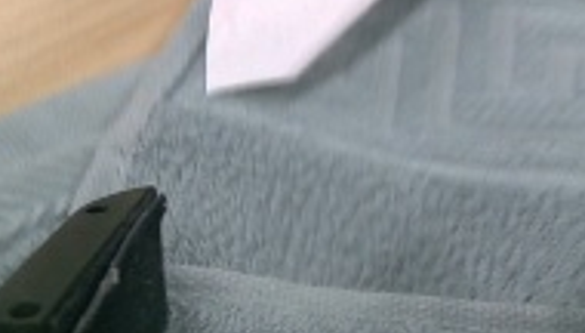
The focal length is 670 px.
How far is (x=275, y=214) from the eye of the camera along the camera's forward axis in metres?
0.13

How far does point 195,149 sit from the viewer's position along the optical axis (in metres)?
0.13

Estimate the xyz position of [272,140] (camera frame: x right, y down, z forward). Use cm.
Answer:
(-0.4, -0.5, 13.8)

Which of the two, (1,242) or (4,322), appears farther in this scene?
(1,242)

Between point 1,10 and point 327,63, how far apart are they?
0.08 m

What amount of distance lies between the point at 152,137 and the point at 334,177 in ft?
0.12

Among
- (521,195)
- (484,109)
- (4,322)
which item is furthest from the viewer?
(484,109)

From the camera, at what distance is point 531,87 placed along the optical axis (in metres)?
0.16

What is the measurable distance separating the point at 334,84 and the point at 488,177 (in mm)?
45

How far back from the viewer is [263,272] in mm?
121

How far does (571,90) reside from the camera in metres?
0.16

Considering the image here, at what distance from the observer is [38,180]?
12.3cm

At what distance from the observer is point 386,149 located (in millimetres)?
143

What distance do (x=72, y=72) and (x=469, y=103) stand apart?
3.62 inches

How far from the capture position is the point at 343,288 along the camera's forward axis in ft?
0.39

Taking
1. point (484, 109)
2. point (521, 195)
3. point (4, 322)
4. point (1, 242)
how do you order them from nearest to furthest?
1. point (4, 322)
2. point (1, 242)
3. point (521, 195)
4. point (484, 109)

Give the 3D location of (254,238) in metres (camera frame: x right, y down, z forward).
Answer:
(-0.007, 0.014, 0.124)

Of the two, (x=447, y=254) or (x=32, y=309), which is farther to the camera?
(x=447, y=254)

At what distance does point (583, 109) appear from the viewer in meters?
0.16

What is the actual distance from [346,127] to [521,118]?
0.04 metres

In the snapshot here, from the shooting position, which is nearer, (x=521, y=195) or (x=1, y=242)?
(x=1, y=242)

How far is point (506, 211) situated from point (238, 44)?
0.07 m

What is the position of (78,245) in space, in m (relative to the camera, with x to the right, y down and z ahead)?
(-0.026, 0.010, 0.082)
